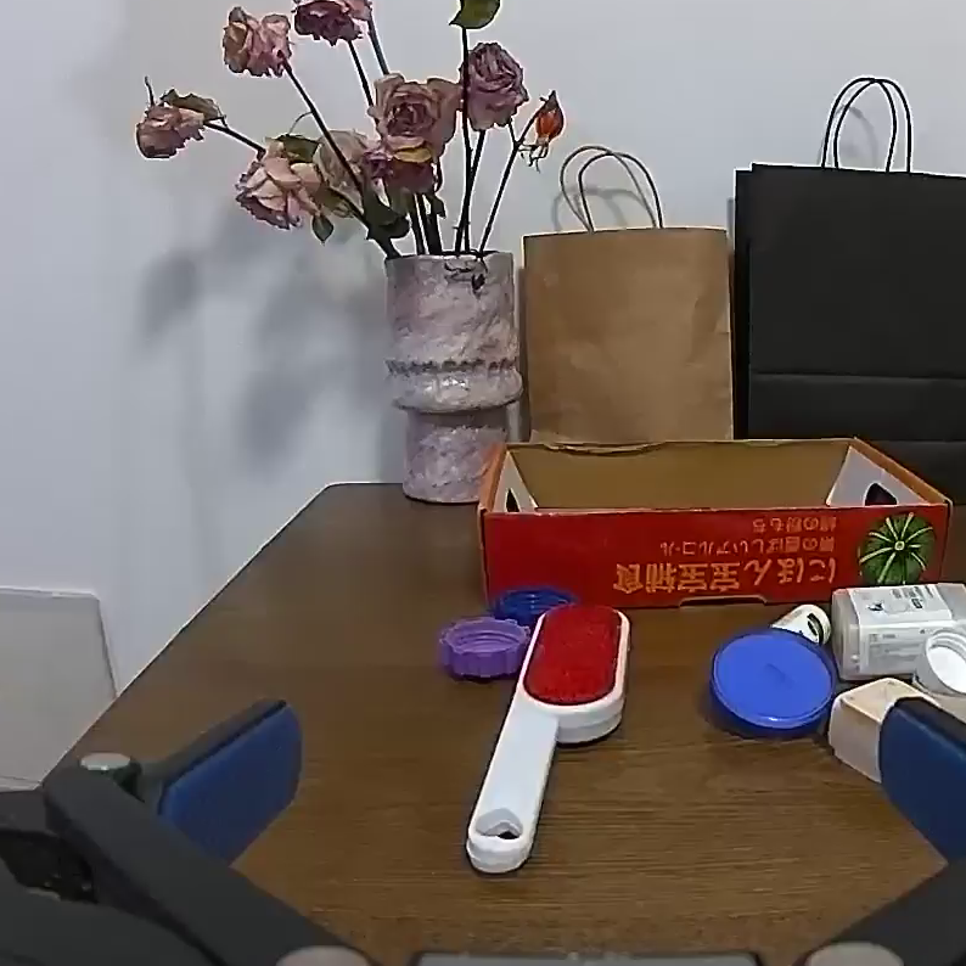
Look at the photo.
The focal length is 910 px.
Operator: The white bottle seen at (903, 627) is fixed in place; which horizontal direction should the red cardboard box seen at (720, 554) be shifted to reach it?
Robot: right
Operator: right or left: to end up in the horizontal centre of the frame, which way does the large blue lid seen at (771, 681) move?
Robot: left
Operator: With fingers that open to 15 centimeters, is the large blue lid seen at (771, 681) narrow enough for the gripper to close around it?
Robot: Yes
